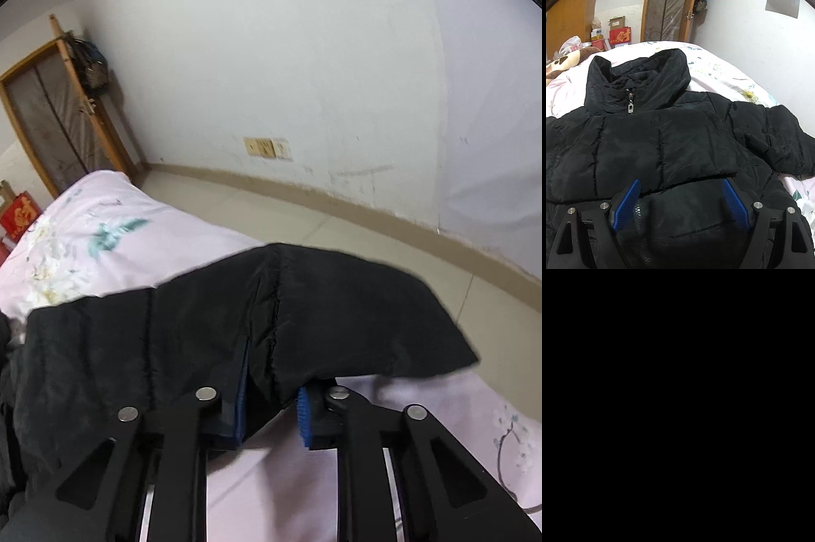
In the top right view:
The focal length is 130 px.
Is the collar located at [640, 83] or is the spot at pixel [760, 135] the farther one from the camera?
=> collar located at [640, 83]
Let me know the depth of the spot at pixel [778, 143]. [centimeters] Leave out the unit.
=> 17.0
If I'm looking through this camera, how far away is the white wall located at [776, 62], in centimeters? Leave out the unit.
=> 73.0
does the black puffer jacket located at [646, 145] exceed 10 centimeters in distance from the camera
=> Yep.
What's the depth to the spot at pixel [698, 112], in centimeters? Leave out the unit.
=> 22.5
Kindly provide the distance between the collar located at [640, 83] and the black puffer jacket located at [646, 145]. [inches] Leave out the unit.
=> 6.9
